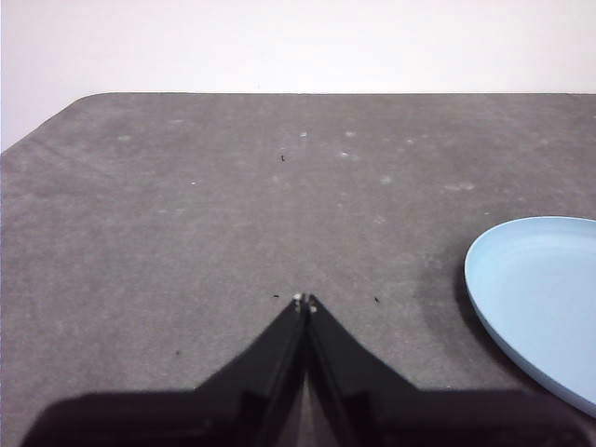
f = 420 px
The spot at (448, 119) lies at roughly 64.0cm from the camera.
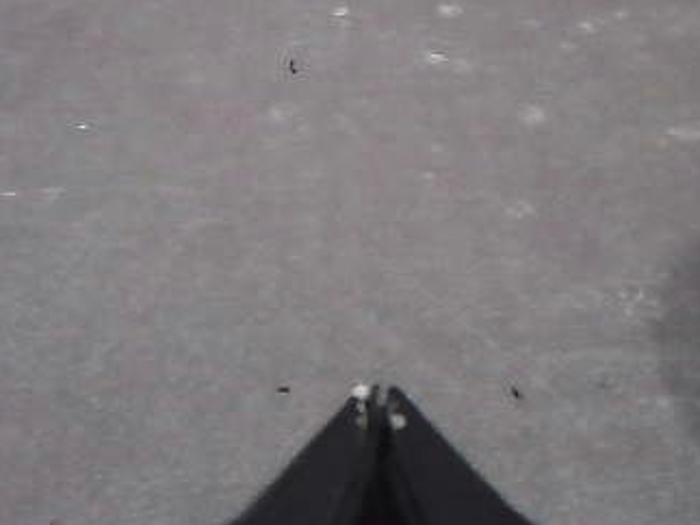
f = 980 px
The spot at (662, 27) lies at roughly 56.2cm from the camera.
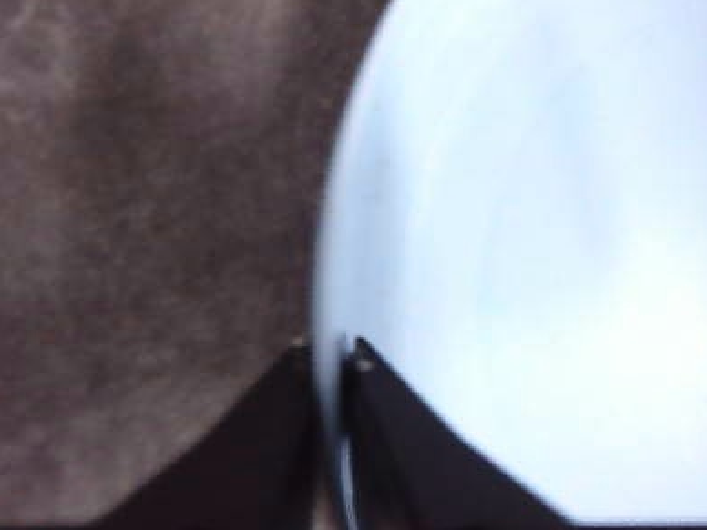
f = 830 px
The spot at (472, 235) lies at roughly 15.0cm from the camera.
